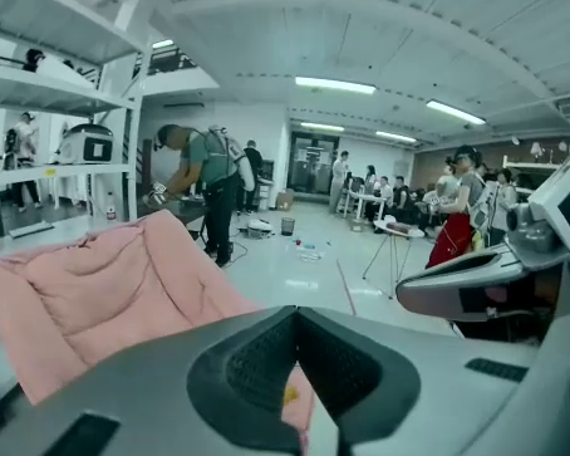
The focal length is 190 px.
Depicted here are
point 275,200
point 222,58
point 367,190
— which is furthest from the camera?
point 275,200

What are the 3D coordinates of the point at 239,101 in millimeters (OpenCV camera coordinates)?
(-1225, -3245, 4216)

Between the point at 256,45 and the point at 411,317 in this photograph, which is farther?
the point at 256,45

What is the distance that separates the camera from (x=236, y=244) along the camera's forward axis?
9.016 ft

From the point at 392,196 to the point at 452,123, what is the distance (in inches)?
105.07

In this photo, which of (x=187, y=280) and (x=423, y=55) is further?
(x=423, y=55)

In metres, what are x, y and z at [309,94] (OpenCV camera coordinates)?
(0.544, -3.134, 3.808)

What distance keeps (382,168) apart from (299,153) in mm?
2542

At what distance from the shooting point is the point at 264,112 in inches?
176.12

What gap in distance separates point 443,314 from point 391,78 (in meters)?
4.013

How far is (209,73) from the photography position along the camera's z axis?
268.0 centimetres

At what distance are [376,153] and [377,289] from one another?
4.563 metres

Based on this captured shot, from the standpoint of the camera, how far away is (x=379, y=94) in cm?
314.5

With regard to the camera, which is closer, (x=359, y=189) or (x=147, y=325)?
(x=147, y=325)

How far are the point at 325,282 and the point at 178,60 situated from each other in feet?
18.994

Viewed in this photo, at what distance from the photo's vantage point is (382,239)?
3504 mm

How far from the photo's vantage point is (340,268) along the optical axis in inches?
90.99

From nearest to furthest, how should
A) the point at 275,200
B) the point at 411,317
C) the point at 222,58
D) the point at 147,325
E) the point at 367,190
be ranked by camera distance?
the point at 147,325 < the point at 411,317 < the point at 222,58 < the point at 367,190 < the point at 275,200

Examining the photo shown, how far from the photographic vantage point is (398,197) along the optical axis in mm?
3739

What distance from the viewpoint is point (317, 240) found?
10.467 ft

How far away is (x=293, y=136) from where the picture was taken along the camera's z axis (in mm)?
5165

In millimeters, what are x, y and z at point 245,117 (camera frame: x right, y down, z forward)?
(-1077, -2896, 4467)

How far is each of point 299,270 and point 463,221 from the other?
1.716 metres
